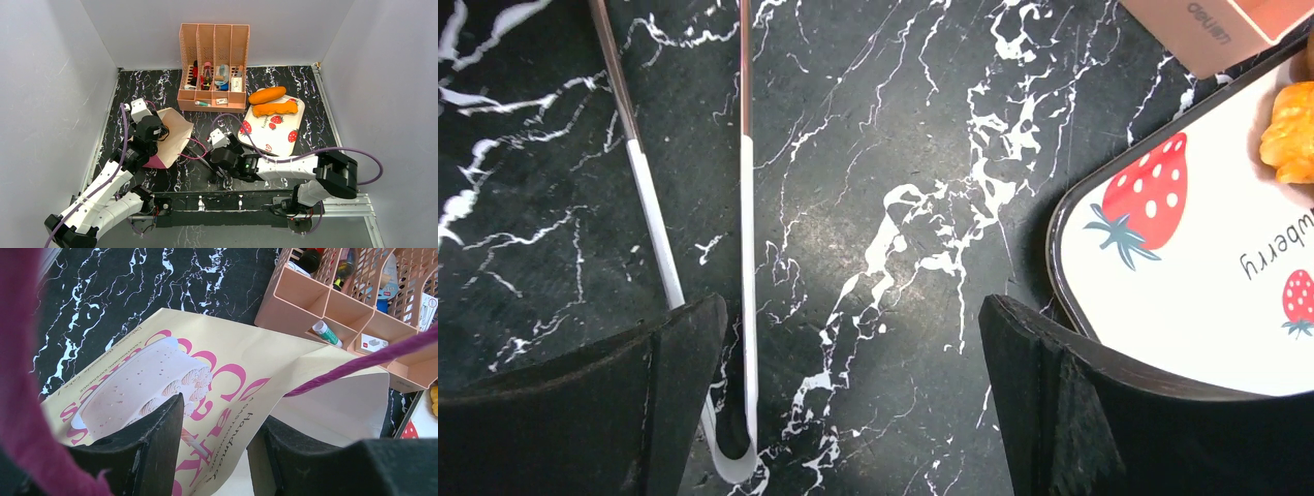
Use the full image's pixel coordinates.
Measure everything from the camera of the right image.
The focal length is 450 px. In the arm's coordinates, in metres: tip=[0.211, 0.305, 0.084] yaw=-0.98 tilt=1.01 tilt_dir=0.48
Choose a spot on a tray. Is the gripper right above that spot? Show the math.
Tray: at (1182, 300)
Spot straight below the gripper: (832, 305)
Error right in the image ≈ 0.204 m
Error up in the image ≈ 0.001 m
Image right, in the arm's axes = (cos(yaw), sin(yaw)) = (cos(-0.98), sin(-0.98)) = (0.557, -0.830)
Image up, in the arm's axes = (-sin(yaw), cos(yaw)) = (0.830, 0.557)
Move = error right × image right + error up × image up = 0.204 × (0.557, -0.830) + 0.001 × (0.830, 0.557) = (0.114, -0.169) m
Target = tip + move = (0.211, 0.305) + (0.114, -0.169) = (0.325, 0.136) m
Distance to move = √(0.114² + (-0.169)²) = 0.204 m
Lined up (within 0.02 m)? 0.204 ≥ 0.02, so no
